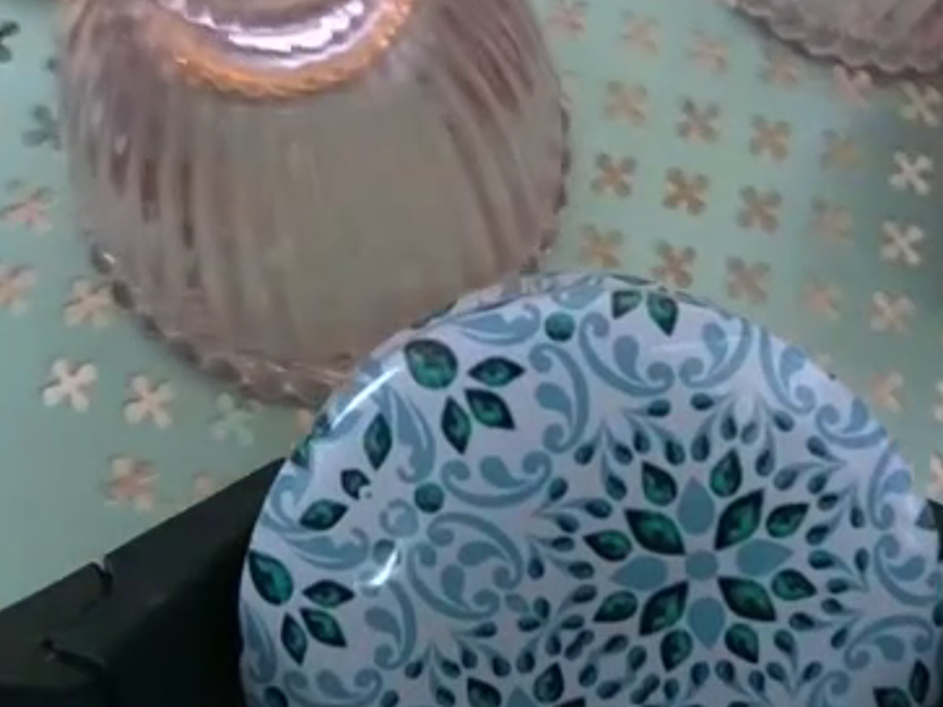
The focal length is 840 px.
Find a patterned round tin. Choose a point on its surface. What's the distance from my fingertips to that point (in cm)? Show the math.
Where the fingertips would meet: at (563, 495), depth ≈ 11.0 cm
Patterned round tin: at (596, 554), depth ≈ 7.3 cm
Ahead = object depth - fingertip depth = 7.3 - 11.0 = -3.7 cm
Right of the fingertips ≈ 0.0 cm
Down from the fingertips ≈ -0.1 cm
Total distance = √(ahead² + right² + down²) = √((-3.7)² + 0.0² + (-0.1)²) = 3.7 cm
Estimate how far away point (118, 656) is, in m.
0.061
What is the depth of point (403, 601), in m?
0.073
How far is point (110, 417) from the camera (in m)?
0.114
